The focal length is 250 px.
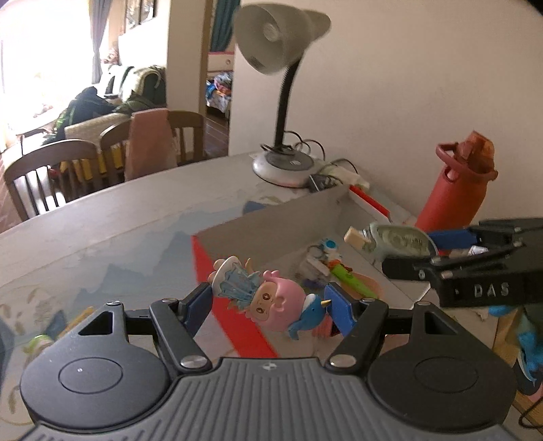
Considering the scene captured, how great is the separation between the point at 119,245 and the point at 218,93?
3.327m

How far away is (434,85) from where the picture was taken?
43.6 cm

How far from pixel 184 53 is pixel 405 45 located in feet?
5.686

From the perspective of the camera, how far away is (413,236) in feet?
0.657

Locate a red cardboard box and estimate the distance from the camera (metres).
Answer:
(238, 319), 0.227 metres

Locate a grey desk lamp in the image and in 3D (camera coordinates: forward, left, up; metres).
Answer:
(282, 102), at (0.558, -0.030, 0.297)

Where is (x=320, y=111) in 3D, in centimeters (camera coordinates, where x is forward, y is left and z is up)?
(73.6, -16.0, 36.3)

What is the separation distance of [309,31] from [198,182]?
39.2 centimetres

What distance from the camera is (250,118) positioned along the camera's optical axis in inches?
40.04

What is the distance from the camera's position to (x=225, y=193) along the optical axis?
1.763 ft

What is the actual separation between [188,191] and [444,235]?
47.9cm

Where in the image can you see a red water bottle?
(455,190)

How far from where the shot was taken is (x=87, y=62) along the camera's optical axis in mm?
2693

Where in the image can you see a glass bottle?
(397, 237)

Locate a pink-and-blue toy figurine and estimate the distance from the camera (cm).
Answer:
(268, 300), 13.4 cm

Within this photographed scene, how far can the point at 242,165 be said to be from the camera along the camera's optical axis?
0.642 m

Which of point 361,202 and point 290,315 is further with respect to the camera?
point 361,202

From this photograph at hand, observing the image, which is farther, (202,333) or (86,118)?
(86,118)

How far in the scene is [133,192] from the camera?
1.659 feet

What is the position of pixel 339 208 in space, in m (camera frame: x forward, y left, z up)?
(0.429, -0.122, 0.031)

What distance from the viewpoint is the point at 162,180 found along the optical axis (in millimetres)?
553

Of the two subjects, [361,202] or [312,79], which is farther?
[312,79]

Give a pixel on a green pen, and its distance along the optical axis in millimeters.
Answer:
(350, 278), 341 millimeters
